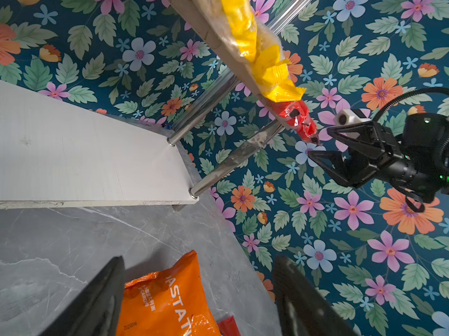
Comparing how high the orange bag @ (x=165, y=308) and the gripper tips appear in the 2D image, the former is lower.
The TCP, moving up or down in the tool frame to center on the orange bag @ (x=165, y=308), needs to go 0.26 m down.
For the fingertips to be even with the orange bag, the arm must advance 0.12 m.
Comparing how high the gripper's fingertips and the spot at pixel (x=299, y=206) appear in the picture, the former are lower.
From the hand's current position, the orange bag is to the left.
